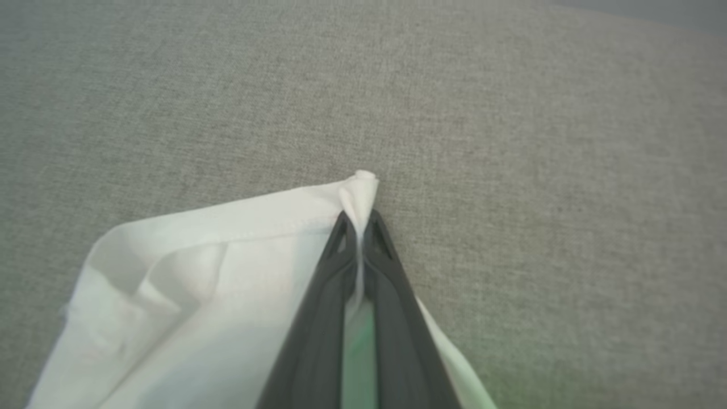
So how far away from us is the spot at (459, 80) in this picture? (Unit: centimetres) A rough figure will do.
12 cm.
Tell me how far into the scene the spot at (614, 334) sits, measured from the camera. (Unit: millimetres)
86 mm, roughly.
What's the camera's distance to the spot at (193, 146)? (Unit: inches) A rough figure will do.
About 4 in.
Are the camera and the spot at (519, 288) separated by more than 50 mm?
yes
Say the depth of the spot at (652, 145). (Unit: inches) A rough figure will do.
It's 4 in away.
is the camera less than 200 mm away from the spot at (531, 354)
yes
